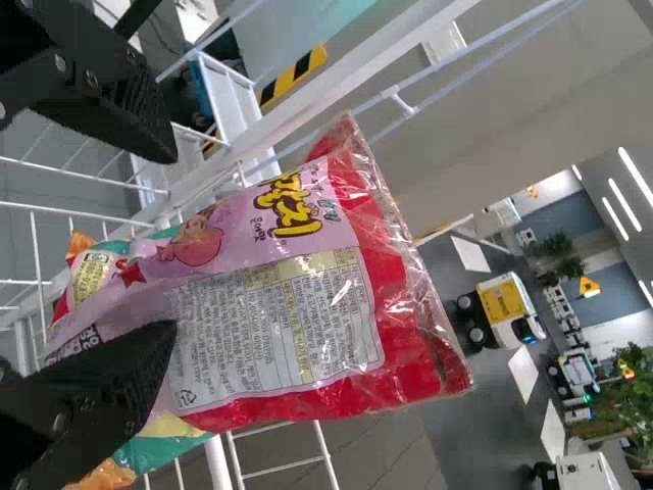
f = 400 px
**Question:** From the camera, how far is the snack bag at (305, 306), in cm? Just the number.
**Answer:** 18.2

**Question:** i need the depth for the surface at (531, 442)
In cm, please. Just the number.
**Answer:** 454.9

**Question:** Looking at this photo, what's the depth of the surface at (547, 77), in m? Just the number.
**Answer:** 1.106

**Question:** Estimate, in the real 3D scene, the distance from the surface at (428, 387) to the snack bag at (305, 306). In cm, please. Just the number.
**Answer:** 6.3

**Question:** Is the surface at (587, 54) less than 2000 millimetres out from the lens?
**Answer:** Yep

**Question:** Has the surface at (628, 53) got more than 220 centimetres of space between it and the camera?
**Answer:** Nope

